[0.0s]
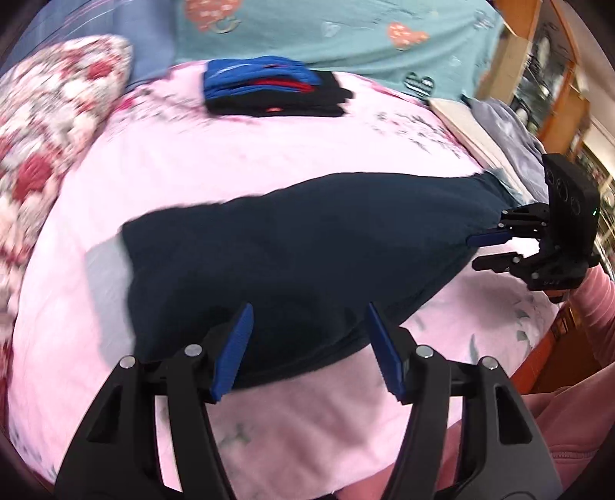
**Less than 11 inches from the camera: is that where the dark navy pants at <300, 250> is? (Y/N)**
Y

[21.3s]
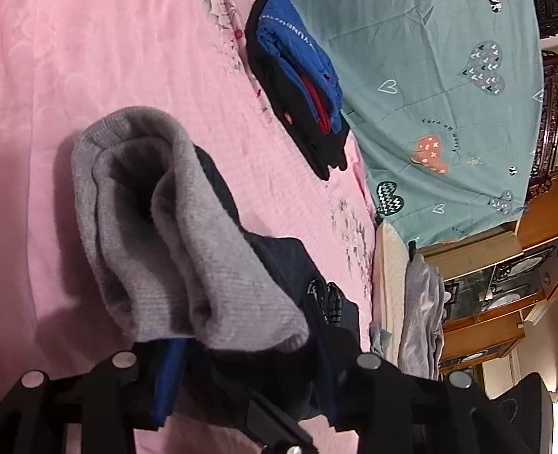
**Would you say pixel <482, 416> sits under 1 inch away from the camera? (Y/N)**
N

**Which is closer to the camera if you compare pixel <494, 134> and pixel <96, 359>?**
pixel <96, 359>

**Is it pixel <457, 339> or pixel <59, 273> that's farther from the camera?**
pixel <457, 339>

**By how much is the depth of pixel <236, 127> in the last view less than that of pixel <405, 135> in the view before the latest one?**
6.0 inches

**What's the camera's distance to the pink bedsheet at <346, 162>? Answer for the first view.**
approximately 13.4 inches

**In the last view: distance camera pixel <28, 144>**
approximately 4.3 inches

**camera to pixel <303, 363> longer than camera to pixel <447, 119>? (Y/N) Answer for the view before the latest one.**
N

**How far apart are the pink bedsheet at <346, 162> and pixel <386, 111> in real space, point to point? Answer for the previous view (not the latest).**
approximately 13.1 inches

